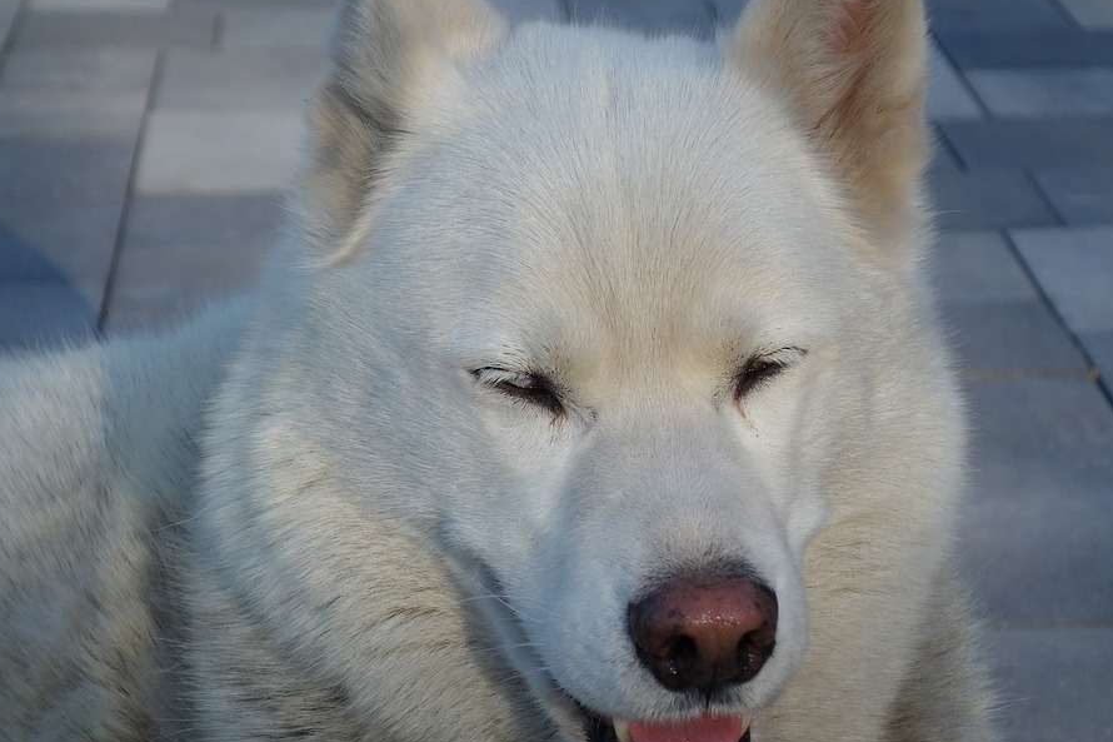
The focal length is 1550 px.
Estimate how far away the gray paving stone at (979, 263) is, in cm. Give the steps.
Endpoints: (935, 278), (1028, 278)
Real size ≈ 31.0 cm
Apparent size = 1028 − 935 = 93 px
Depth = focal length × real size ÷ apparent size = 1550 × 31.0 ÷ 93 = 516.7 cm
